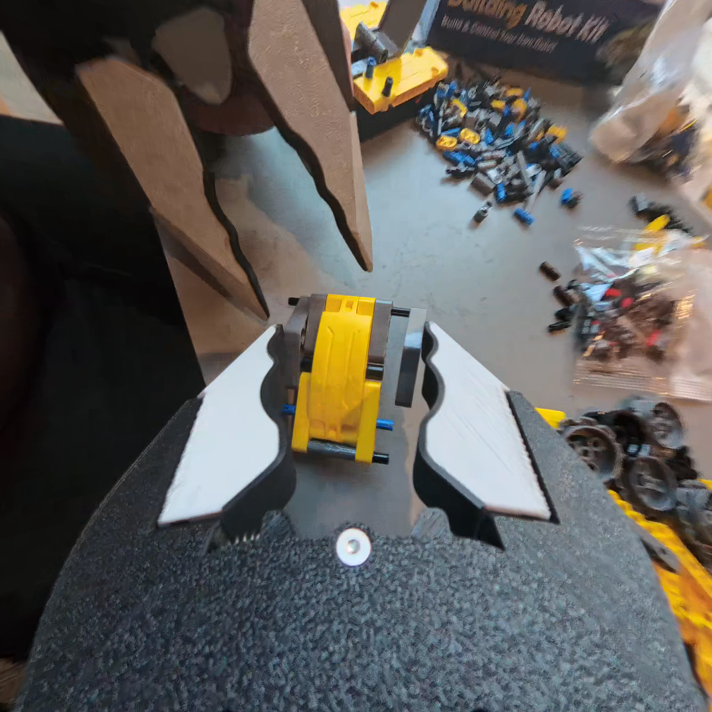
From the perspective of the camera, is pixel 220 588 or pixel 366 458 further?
pixel 366 458

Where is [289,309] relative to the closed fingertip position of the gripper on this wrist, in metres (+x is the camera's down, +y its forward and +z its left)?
(-0.012, 0.019, 0.038)

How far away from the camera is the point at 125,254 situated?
0.279 meters

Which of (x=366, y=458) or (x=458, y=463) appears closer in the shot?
(x=458, y=463)

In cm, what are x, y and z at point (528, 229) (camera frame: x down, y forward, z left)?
(-9.7, 23.0, -13.3)

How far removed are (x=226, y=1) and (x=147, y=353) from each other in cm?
21.8

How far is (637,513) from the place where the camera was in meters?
0.171

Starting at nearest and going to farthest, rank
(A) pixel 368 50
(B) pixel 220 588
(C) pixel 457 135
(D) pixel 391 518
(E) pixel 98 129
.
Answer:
(B) pixel 220 588 → (E) pixel 98 129 → (D) pixel 391 518 → (A) pixel 368 50 → (C) pixel 457 135

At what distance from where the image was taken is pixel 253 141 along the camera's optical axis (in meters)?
0.195

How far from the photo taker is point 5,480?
18.6cm

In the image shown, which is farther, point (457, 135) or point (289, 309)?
point (457, 135)

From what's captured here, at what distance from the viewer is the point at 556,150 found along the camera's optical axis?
9.98 inches

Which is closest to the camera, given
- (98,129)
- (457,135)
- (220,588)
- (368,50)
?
(220,588)

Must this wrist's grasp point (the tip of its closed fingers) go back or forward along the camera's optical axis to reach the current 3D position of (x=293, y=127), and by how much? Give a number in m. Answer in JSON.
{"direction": "back", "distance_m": 0.039}

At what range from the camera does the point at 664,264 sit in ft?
0.733

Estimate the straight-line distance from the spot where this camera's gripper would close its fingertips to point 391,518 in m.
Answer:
0.100

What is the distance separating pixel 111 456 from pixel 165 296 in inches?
5.58

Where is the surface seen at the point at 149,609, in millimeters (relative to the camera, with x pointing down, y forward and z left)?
(37, 44, 31)

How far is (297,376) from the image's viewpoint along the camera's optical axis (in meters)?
0.144

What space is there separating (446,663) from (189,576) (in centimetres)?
4.0

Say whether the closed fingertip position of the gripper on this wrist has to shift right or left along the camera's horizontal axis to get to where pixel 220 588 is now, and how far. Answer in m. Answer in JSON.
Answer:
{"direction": "left", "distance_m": 0.021}

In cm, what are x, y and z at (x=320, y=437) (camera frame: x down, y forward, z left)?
(3.8, 14.2, 1.7)

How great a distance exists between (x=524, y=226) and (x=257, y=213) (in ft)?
0.641

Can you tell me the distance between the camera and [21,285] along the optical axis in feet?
0.725

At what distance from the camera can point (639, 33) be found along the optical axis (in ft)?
0.832

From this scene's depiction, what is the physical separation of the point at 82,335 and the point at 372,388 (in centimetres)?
23.8
